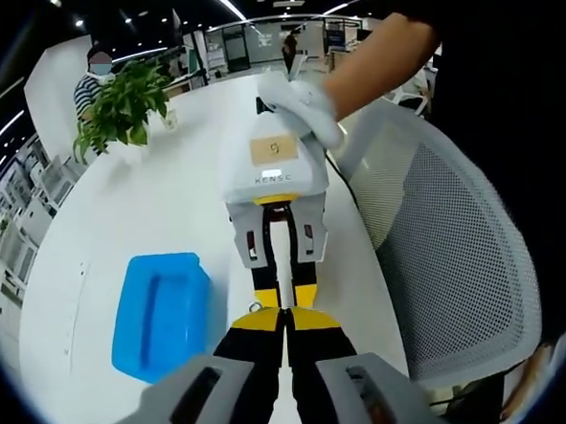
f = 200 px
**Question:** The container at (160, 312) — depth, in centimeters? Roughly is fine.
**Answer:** 22 cm

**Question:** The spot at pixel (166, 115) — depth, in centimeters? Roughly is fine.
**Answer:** 57 cm

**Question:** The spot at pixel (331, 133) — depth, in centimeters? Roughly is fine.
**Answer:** 11 cm

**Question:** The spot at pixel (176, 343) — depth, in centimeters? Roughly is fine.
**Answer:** 19 cm

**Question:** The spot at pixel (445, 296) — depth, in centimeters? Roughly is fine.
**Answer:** 16 cm

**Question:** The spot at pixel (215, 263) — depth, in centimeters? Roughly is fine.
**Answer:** 28 cm

